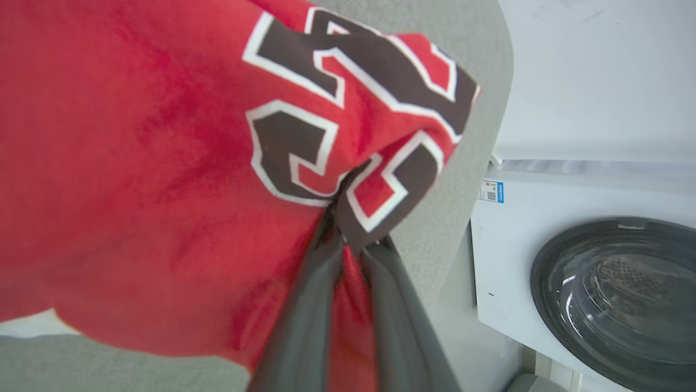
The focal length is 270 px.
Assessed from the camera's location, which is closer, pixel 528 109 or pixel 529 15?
pixel 529 15

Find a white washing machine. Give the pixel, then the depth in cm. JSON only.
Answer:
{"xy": [598, 261], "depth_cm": 70.8}

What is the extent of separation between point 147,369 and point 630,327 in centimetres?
97.0

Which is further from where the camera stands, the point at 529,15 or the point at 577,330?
the point at 577,330

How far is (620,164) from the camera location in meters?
0.698

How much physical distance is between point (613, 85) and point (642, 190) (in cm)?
28.3

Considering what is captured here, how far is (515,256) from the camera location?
3.047ft

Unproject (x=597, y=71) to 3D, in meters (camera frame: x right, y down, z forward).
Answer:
(0.508, -0.247, 0.516)

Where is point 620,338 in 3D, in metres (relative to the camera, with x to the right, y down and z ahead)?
(0.694, 0.367, 0.635)

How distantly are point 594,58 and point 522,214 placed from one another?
1.639ft

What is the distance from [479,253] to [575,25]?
2.504 ft

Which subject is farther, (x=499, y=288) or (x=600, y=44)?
(x=499, y=288)

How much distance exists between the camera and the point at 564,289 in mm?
766

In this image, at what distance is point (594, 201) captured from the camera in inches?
27.27

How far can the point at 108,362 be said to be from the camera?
0.415 feet

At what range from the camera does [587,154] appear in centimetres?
73.1

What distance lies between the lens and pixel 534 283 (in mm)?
858

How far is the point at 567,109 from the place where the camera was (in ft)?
2.058
